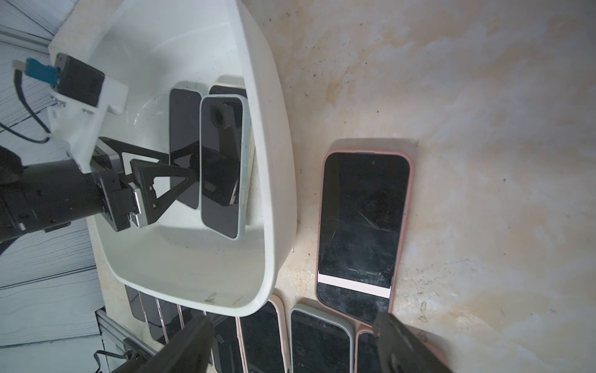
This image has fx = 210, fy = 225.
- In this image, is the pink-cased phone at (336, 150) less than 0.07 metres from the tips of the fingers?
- No
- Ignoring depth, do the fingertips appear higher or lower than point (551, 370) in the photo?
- Higher
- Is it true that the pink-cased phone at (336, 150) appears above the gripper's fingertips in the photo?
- Yes
